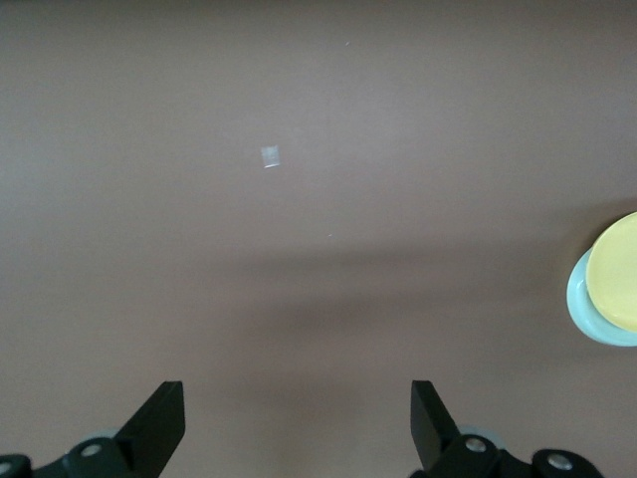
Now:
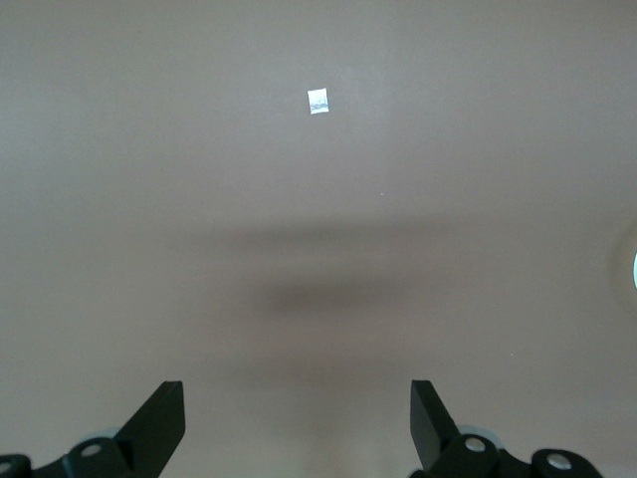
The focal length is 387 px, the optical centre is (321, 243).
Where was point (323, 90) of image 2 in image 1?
[275, 146]
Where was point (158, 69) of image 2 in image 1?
[135, 133]
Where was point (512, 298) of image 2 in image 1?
[456, 327]
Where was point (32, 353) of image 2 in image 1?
[25, 381]
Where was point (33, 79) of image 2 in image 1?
[32, 144]
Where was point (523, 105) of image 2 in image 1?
[451, 154]
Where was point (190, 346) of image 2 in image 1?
[165, 373]
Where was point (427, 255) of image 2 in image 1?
[375, 289]
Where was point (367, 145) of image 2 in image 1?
[315, 193]
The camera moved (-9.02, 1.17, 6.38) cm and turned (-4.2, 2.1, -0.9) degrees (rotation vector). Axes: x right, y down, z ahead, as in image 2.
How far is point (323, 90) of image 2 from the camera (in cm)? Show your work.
Match in image 1: (275, 146)
Lens distortion: small
Corrected for the turn = (275, 146) rotated by (4.2, -2.1, 0.9) degrees = (261, 114)
Shift in x = 261 - 323 = -62 px
Pixels from centre = 261 - 321 = -60 px
Depth = (focal length · move right - pixels from centre · move ahead) / shift = (387 · (-9.02) - (-60) · 6.38) / (-62) = (-3490.74 - (-382.8)) / (-62) = -3107.94 / (-62) = 50.1 cm
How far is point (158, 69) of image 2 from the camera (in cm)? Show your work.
Match in image 1: (135, 133)
Lens distortion: small
Corrected for the turn = (135, 133) rotated by (4.2, -2.1, 0.9) degrees = (114, 96)
Shift in x = 114 - 158 = -44 px
Pixels from centre = 114 - 321 = -207 px
Depth = (focal length · move right - pixels from centre · move ahead) / shift = (387 · (-9.02) - (-207) · 6.38) / (-44) = (-3490.74 - (-1320.66)) / (-44) = -2170.08 / (-44) = 49.3 cm
